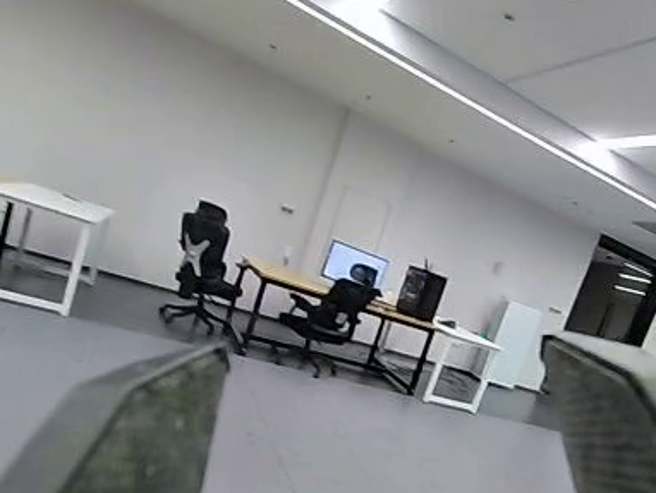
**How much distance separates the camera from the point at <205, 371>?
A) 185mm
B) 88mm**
B)

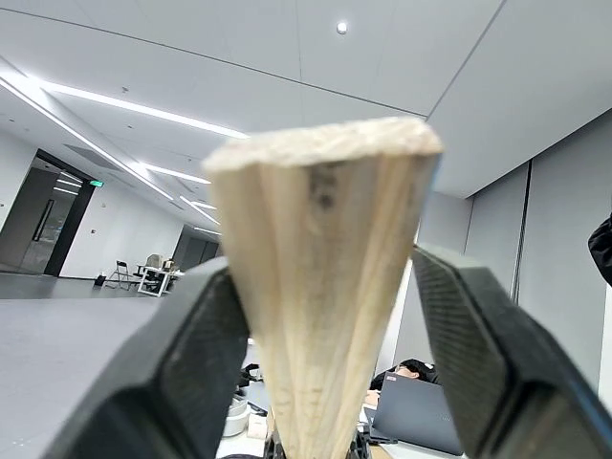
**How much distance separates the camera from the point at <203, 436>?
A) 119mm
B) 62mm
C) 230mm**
B)

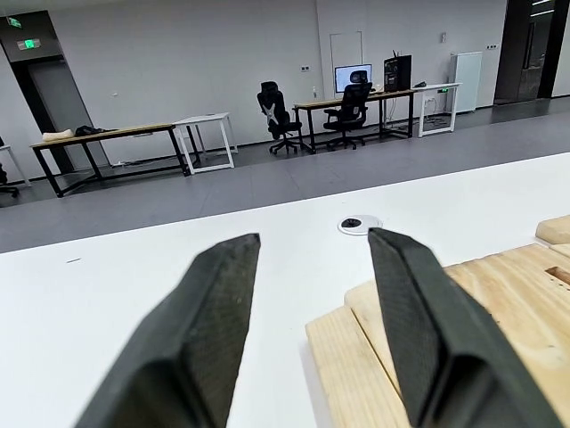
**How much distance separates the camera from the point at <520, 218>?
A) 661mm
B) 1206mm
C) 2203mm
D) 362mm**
D)

